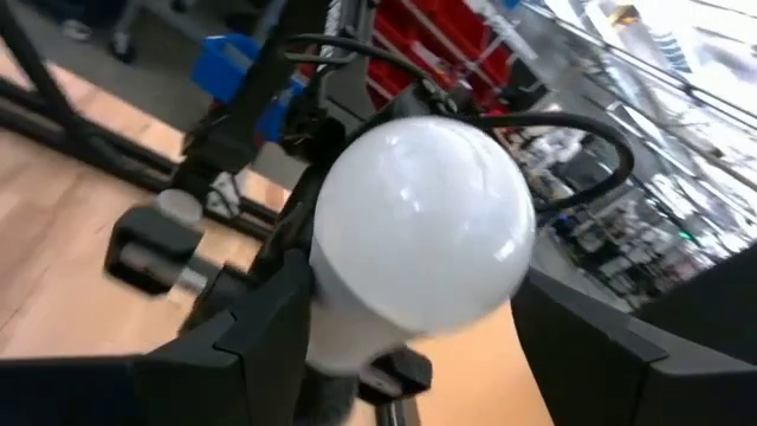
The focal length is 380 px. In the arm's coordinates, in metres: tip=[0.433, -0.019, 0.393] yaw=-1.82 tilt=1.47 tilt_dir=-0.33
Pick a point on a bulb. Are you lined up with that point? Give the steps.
Bulb: pixel (420, 225)
Where the gripper would land, going straight down: (417, 279)
Error right in the picture ≈ -0.016 m
Error up in the picture ≈ -0.010 m, after correcting for the viewing angle (in raw pixels, the point is above the landing spot)
Picture right, in the arm's axes = (cos(yaw), sin(yaw)) = (cos(-1.82), sin(-1.82)) = (-0.247, -0.969)
Picture up, in the arm's axes = (-sin(yaw), cos(yaw)) = (0.969, -0.247)
Move = error right · picture right + error up · picture up = -0.016 · (-0.247, -0.969) + (-0.010) · (0.969, -0.247) = (-0.006, 0.018) m
Target = tip + move = (0.433, -0.019) + (-0.006, 0.018) = (0.427, -0.001) m
Length of the move = √((-0.006)² + 0.018²) = 0.019 m
Lined up (within 0.02 m)? 0.019 < 0.02, so yes
